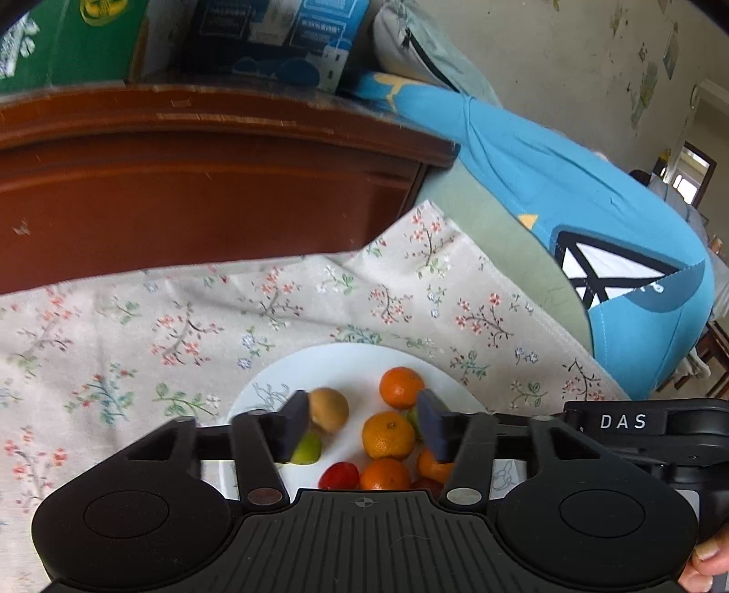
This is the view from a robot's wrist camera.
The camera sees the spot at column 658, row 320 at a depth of 19.2 cm.
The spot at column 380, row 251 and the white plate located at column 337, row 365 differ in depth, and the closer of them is the white plate located at column 337, row 365.
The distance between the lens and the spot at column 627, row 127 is 116.8 cm.
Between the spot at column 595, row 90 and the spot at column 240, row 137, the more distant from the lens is the spot at column 595, row 90.
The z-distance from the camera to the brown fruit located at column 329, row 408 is 20.9 cm.
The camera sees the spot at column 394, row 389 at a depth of 23.5 cm.
